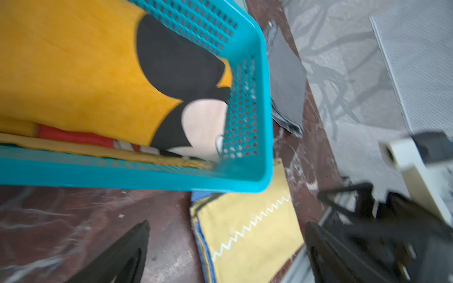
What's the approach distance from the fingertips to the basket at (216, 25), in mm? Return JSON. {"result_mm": 248}
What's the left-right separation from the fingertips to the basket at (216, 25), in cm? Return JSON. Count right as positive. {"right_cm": -1.5}
